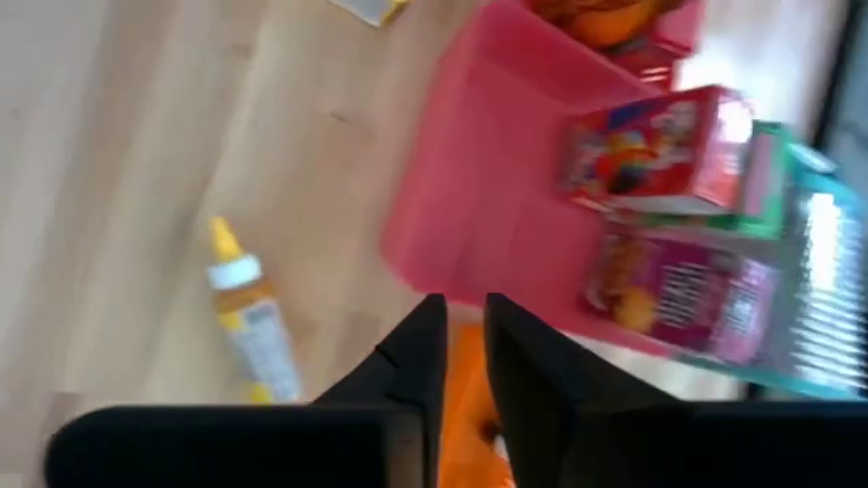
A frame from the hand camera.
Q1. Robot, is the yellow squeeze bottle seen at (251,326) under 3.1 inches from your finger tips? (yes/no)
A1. No.

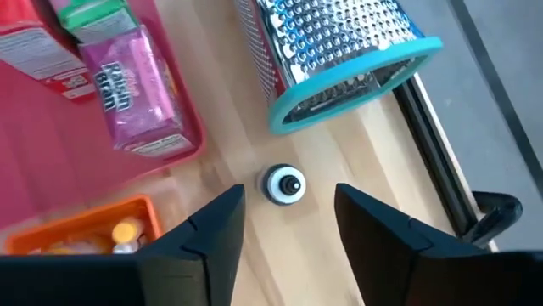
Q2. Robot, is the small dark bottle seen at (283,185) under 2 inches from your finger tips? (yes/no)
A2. No.

